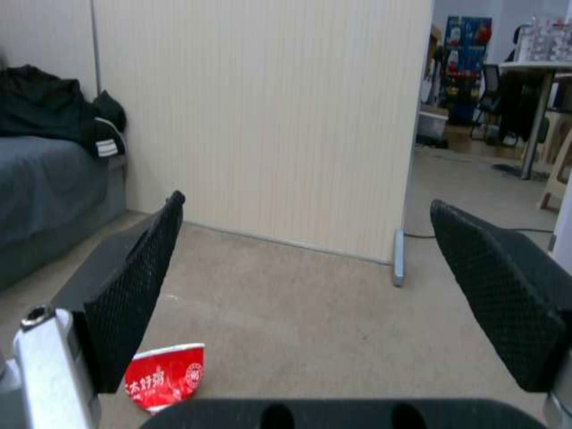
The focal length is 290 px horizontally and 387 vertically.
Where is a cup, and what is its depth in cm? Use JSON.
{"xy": [164, 375], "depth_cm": 57.1}
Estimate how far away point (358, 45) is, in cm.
98.3
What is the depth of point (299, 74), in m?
1.042
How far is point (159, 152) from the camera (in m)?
1.229
